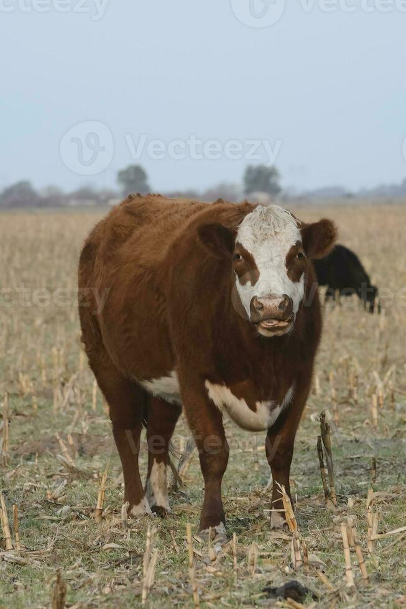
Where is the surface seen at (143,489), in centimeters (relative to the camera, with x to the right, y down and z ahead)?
(-46, 143, 1393)

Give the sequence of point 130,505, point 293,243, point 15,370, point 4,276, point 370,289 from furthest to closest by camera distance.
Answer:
point 4,276, point 370,289, point 15,370, point 130,505, point 293,243

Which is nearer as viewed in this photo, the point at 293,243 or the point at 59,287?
the point at 293,243

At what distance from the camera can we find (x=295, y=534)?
1003 cm

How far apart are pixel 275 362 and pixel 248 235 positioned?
86 centimetres

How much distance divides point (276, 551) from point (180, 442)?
22.1 feet

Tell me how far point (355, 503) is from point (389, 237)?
161 ft

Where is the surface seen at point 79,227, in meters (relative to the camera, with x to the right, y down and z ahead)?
(-5.34, -3.33, 78.25)

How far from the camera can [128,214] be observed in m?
15.3

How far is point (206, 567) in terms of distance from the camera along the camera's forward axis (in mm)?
9805

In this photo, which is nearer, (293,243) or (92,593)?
(92,593)

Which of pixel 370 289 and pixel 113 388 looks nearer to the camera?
pixel 113 388

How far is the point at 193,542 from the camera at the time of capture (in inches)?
442

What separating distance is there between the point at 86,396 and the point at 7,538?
36.3ft

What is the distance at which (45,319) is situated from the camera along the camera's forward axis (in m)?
35.2

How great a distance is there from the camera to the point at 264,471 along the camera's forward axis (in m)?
15.7

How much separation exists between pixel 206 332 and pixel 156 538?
1377 mm

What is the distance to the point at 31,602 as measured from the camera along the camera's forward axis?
9461 millimetres

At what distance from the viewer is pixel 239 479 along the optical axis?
50.2 feet

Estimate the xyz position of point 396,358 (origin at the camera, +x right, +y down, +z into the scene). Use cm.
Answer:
(285, 79, 2664)

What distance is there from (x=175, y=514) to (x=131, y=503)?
1.17 ft

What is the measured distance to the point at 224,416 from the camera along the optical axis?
20.2m

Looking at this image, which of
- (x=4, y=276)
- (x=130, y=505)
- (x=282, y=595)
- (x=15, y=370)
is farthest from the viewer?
(x=4, y=276)
